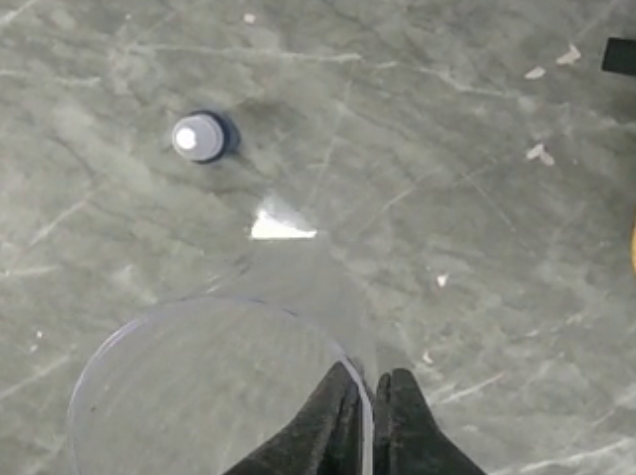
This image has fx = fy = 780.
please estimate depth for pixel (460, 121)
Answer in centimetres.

32.3 cm

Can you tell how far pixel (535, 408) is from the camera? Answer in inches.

13.5 in

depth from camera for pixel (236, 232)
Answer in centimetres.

33.8 cm

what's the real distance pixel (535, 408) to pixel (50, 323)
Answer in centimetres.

21.8 cm

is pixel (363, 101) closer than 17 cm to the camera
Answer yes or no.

no

